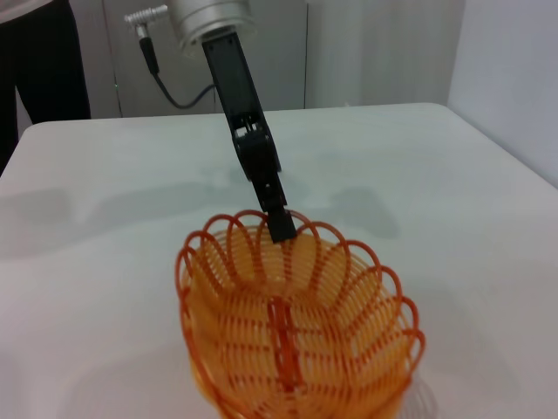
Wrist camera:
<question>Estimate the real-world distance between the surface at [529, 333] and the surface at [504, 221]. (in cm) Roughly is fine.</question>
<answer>The real-world distance between the surface at [529, 333] and the surface at [504, 221] is approximately 16 centimeters.</answer>
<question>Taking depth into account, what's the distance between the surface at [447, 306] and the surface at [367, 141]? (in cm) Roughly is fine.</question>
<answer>Straight-line distance, the surface at [447, 306] to the surface at [367, 141]: 32 centimeters.</answer>
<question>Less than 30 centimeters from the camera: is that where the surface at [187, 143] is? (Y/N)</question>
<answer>N</answer>
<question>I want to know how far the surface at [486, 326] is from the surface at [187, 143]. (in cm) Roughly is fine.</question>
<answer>The estimated distance from the surface at [187, 143] to the surface at [486, 326] is 41 centimeters.</answer>
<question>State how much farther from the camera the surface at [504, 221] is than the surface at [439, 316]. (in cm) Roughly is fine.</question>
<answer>The distance from the camera to the surface at [504, 221] exceeds that to the surface at [439, 316] by 13 centimeters.</answer>
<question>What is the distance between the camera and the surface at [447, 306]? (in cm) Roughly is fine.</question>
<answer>From the lens, the surface at [447, 306] is about 43 centimeters away.</answer>
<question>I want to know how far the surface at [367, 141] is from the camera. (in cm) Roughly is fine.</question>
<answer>The surface at [367, 141] is at a depth of 70 centimeters.</answer>
